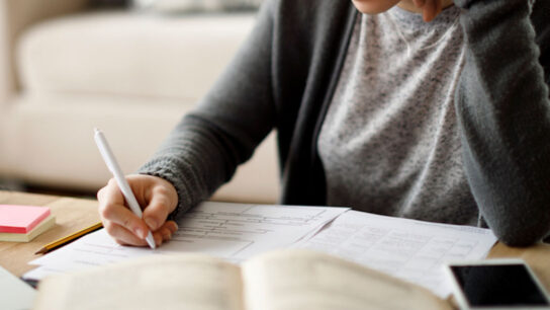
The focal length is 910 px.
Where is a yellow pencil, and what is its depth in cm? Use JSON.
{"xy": [69, 238], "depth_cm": 92.4}
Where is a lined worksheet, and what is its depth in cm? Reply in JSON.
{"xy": [202, 235], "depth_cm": 92.4}
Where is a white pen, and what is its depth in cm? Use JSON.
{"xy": [119, 178], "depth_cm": 91.0}
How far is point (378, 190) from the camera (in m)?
1.172
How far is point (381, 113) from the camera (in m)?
1.152
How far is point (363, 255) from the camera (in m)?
0.857
